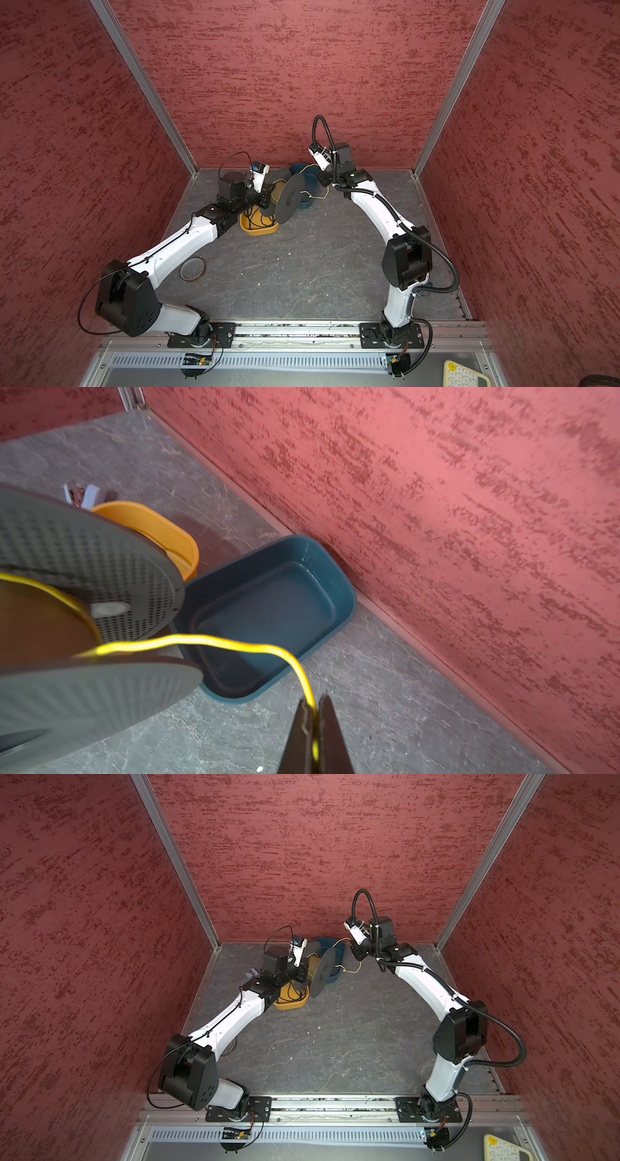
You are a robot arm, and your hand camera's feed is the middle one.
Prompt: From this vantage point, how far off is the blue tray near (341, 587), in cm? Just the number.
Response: 38.7

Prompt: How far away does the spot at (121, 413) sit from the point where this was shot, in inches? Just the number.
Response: 20.1

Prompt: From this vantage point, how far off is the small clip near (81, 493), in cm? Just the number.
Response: 37.8

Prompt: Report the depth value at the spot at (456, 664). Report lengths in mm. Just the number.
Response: 431

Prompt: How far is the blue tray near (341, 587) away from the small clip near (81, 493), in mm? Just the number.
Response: 445

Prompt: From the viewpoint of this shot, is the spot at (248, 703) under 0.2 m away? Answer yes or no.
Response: no

